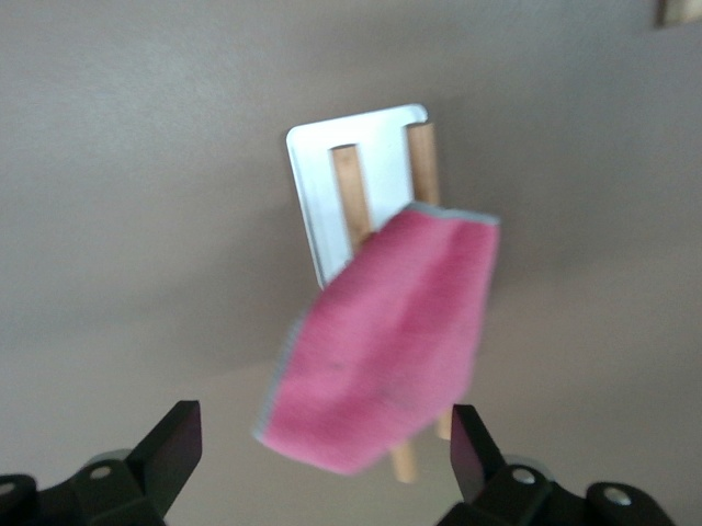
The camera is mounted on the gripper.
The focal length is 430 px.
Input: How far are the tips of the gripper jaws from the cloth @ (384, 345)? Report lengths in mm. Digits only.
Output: 76
